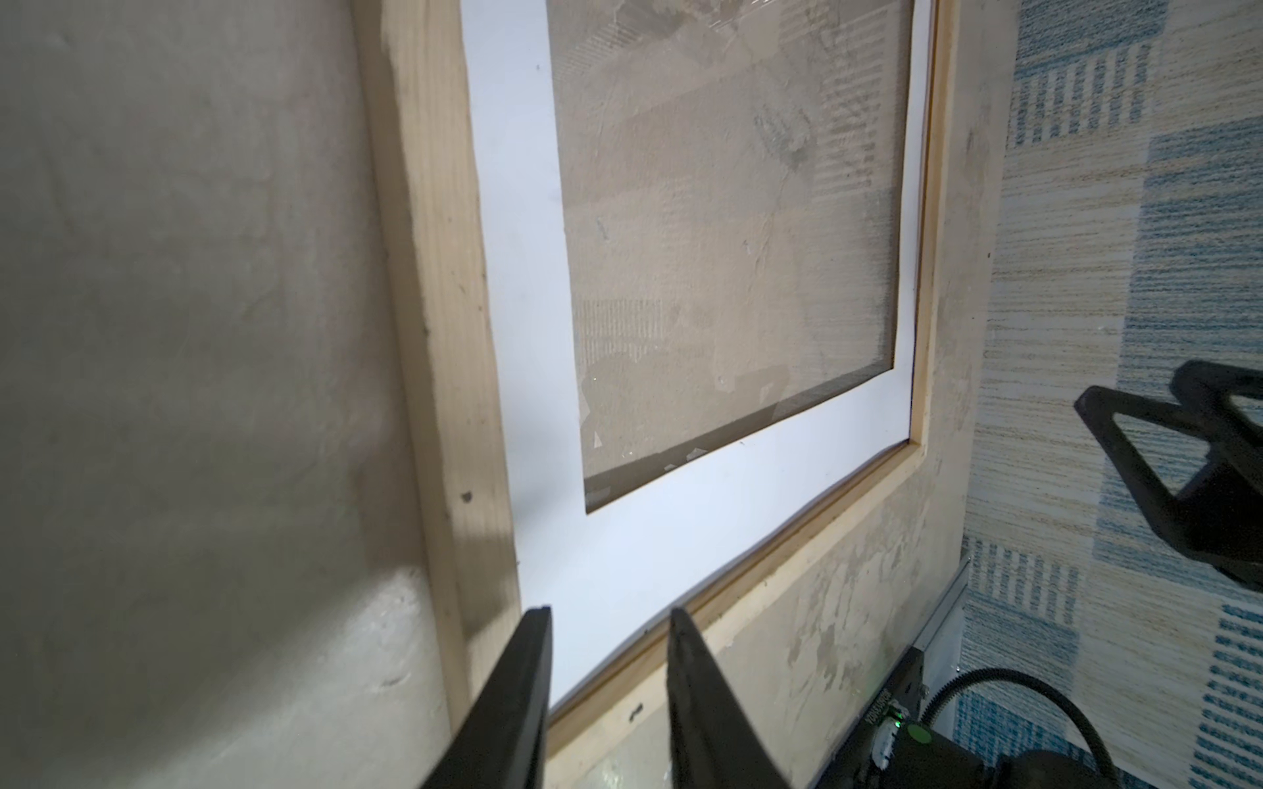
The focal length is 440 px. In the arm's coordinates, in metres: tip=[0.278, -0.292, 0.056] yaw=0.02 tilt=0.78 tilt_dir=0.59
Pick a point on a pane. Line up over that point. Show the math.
Pane: pixel (734, 108)
Spot straight below the gripper: (519, 571)
Error right in the picture ≈ 0.095 m
Error up in the picture ≈ 0.144 m
Picture right, in the arm's axes = (cos(yaw), sin(yaw)) = (cos(0.02), sin(0.02)) = (1.000, 0.020)
Picture up, in the arm's axes = (-sin(yaw), cos(yaw)) = (-0.020, 1.000)
Move = error right × picture right + error up × picture up = 0.095 × (1.000, 0.020) + 0.144 × (-0.020, 1.000) = (0.092, 0.146) m
New position = tip + move = (0.278, -0.292) + (0.092, 0.146) = (0.370, -0.146) m
Distance to move = √(0.092² + 0.146²) = 0.173 m
Lined up before the move (within 0.02 m)? 0.173 ≥ 0.02, so no
